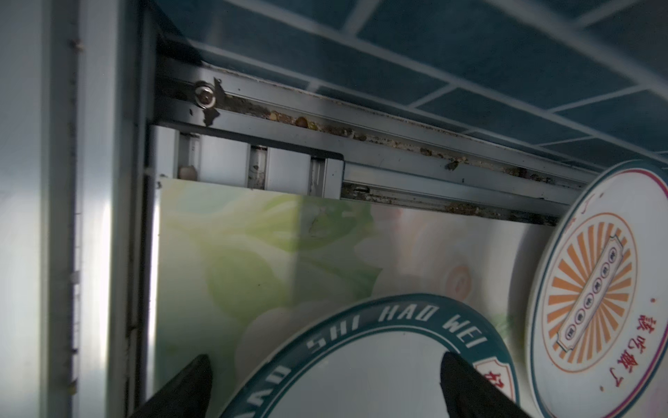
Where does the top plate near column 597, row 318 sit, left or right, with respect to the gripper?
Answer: I'd say right.
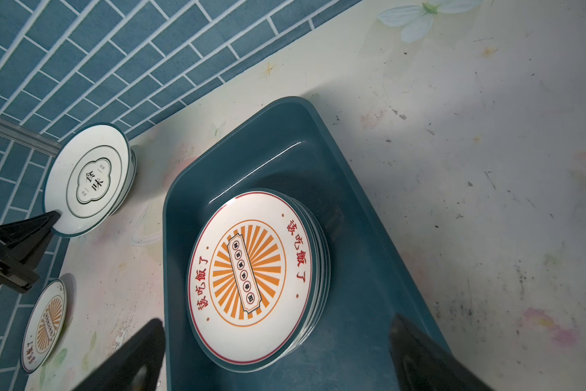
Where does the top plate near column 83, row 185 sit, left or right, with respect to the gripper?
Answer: I'd say left.
